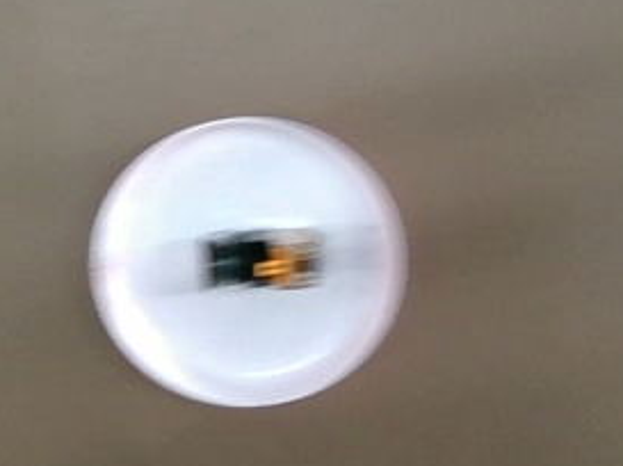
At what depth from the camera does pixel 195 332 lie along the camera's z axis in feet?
1.861

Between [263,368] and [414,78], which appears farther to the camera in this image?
[263,368]

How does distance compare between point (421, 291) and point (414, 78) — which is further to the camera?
point (421, 291)

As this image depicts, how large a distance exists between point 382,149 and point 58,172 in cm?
20.1

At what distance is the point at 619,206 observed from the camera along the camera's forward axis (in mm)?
561

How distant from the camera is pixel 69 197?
54.5cm

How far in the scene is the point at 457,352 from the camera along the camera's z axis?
1.909ft

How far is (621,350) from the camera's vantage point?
58.6 cm

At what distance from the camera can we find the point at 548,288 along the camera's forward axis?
57.3cm

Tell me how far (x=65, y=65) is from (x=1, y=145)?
0.064 m

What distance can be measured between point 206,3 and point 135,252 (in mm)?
158

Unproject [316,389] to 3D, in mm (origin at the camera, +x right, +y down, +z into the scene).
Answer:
(2, 100, 564)

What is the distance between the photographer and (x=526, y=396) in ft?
1.940

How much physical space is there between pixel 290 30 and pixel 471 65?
0.359 ft

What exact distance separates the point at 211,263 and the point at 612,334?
26.4 centimetres

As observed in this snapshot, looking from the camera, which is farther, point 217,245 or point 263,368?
point 263,368

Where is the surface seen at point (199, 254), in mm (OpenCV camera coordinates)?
(-71, 14, 555)

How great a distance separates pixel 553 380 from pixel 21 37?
0.401 meters

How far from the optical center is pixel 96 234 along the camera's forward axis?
0.534 metres

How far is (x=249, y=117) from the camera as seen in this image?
21.16 inches

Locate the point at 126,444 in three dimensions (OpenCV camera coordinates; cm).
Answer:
(-12.5, 14.3, 59.0)
